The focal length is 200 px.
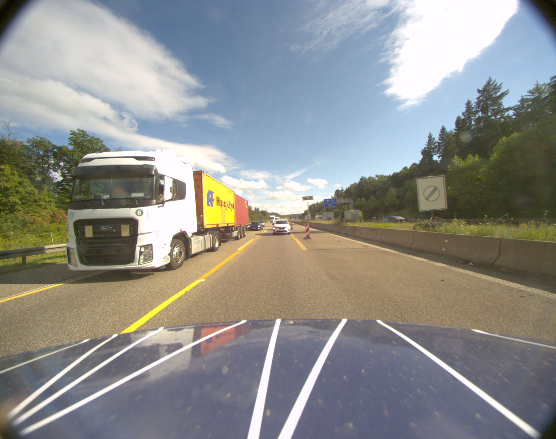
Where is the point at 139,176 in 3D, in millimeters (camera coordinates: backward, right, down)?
(-5321, -3808, -1221)

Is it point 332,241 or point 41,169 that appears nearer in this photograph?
point 332,241

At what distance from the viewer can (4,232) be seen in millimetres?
14445

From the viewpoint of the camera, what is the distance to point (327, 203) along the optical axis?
72.2m

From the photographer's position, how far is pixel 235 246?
1270 centimetres

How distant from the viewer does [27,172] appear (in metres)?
50.2

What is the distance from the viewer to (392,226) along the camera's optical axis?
11567 mm

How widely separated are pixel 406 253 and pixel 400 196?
5783 centimetres

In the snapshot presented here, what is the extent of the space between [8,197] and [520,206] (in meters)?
63.2

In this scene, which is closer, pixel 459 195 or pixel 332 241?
pixel 332 241

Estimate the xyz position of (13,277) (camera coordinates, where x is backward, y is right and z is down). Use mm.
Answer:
(-6594, -8956, 1887)

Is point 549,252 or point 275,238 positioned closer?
point 549,252

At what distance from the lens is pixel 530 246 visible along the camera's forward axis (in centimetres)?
487

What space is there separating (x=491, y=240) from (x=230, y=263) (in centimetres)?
870

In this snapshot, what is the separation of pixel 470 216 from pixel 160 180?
3908 centimetres

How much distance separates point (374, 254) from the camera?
341 inches

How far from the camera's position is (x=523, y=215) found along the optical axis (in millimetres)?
22369

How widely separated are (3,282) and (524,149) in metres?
38.9

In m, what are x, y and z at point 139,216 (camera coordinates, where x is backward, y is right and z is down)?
(-5.17, -3.70, -0.15)

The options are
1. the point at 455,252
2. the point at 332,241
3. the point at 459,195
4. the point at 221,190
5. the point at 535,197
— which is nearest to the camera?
the point at 455,252

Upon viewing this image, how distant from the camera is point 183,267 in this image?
23.9 ft

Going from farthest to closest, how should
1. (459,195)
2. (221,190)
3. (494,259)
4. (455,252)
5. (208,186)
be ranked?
(459,195) > (221,190) > (208,186) > (455,252) > (494,259)

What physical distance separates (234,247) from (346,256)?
690 centimetres
